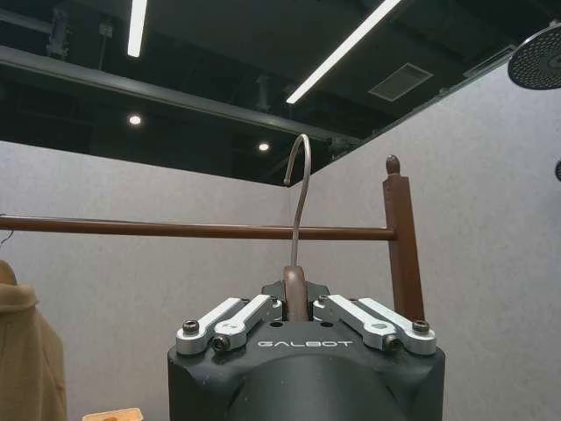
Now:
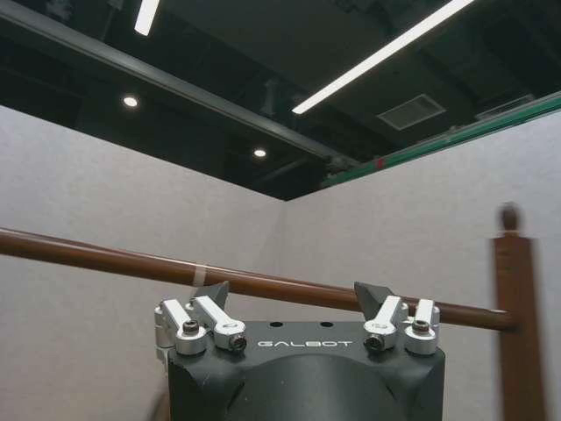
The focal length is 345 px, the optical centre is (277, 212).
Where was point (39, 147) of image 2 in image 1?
[64, 175]
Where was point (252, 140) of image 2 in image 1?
[254, 136]
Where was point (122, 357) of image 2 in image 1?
[164, 344]
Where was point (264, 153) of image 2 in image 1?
[267, 146]
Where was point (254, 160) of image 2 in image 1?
[260, 154]
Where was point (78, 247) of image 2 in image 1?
[111, 221]
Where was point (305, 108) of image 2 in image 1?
[297, 97]
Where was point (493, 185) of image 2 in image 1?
[456, 140]
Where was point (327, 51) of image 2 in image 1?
[307, 40]
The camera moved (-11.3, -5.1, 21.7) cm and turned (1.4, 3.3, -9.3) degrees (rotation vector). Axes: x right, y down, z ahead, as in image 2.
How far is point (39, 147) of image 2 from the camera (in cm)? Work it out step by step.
Same point in image 1: (64, 175)
Lens distortion: small
Corrected for the turn = (64, 175) rotated by (-1.4, -3.3, 9.3) degrees = (45, 146)
Parallax in x = 45 - 39 = 6 px, too small to triangulate
Depth by eye ≈ 185.0 cm
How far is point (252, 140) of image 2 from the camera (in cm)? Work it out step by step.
Same point in image 1: (254, 136)
Lens distortion: small
Corrected for the turn = (254, 136) rotated by (-1.4, -3.3, 9.3) degrees = (246, 140)
Parallax in x = 246 - 252 = -6 px, too small to triangulate
Depth by eye ≈ 588.6 cm
